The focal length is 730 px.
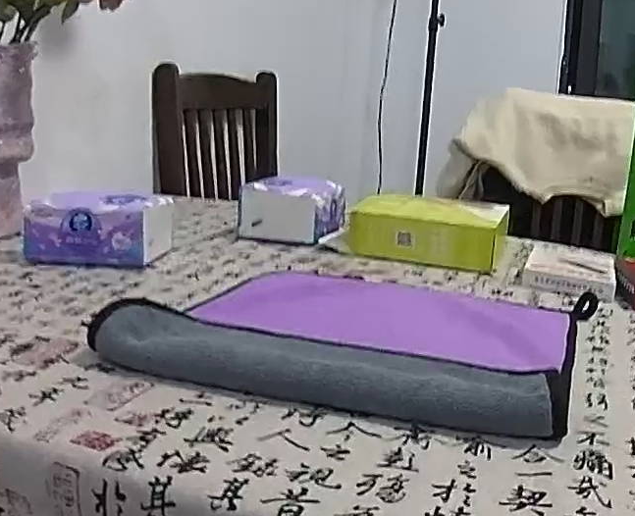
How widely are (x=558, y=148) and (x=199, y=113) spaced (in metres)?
0.843

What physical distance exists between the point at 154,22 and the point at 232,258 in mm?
716

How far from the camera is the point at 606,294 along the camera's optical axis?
0.713 m

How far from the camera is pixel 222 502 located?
0.310m

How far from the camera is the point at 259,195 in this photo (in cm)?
87.3

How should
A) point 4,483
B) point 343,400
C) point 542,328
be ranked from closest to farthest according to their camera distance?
point 4,483 < point 343,400 < point 542,328

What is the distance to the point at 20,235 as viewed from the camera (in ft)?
2.884

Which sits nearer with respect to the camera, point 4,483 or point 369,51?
point 4,483

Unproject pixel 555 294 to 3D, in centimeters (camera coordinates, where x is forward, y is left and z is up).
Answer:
(71.9, -24.2, -3.4)

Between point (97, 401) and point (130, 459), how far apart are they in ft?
0.260

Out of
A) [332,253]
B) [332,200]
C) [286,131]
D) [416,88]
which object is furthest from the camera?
[416,88]

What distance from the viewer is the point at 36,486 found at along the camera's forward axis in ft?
1.139

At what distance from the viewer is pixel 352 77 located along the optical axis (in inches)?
85.33

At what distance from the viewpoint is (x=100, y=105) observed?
1.201 metres

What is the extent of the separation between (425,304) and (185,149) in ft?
2.890

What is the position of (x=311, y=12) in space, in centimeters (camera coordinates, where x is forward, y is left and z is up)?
(189.4, 2.3, 66.7)

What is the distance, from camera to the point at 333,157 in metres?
2.089

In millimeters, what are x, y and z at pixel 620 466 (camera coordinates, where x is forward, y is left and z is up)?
(356, -163, -109)

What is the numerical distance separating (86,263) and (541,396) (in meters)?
0.501

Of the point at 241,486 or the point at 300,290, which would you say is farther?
the point at 300,290

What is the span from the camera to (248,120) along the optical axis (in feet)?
5.316

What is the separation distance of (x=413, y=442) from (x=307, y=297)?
26.7 cm

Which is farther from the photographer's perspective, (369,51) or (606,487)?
(369,51)
